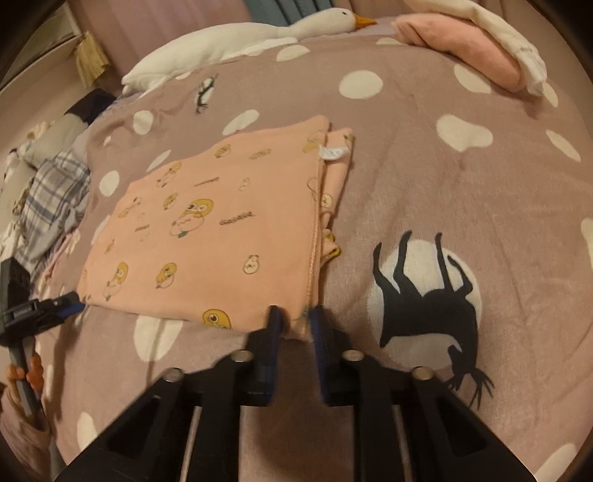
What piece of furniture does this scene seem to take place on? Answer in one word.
bed
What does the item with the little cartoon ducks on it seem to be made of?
It seems to be made of soft fabric.
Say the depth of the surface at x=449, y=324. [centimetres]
about 9.3cm
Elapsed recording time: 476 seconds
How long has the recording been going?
The recording has been going for 476 seconds.
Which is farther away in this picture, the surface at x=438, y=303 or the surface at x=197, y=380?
the surface at x=438, y=303
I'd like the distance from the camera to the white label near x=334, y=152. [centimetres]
about 17.2cm
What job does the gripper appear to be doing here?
folding clothes or fabric
